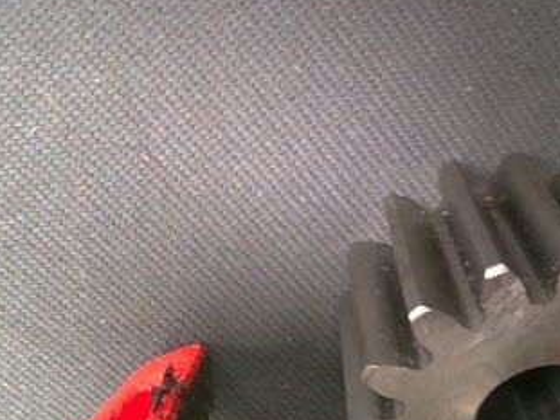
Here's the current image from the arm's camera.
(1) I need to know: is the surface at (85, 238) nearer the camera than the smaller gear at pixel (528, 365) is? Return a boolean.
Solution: False
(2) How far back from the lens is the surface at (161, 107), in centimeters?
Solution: 8.6 cm
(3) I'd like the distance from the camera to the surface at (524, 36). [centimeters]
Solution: 8.0 cm
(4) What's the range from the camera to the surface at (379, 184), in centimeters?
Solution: 8.9 cm
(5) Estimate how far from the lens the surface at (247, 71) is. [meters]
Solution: 0.083 m
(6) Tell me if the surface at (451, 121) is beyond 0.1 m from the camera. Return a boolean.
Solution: False
